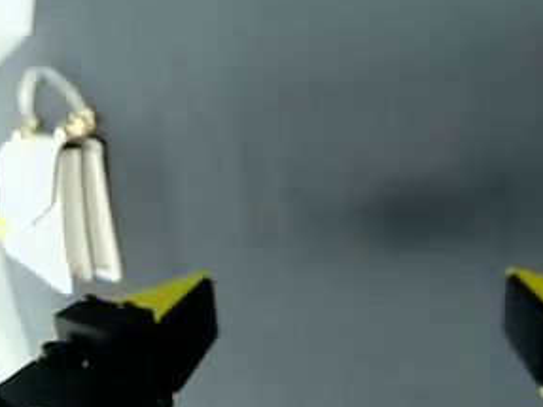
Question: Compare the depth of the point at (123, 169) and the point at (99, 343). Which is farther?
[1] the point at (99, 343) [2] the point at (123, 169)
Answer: 2

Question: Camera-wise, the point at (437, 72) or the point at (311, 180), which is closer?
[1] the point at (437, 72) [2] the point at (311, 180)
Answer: 1

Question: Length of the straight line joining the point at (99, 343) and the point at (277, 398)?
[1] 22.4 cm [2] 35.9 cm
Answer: 1

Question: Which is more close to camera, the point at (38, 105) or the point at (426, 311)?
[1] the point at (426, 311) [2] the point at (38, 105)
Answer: 1

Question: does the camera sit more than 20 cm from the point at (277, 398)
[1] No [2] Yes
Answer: 2

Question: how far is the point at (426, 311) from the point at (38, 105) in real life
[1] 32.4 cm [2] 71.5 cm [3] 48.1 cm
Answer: 3

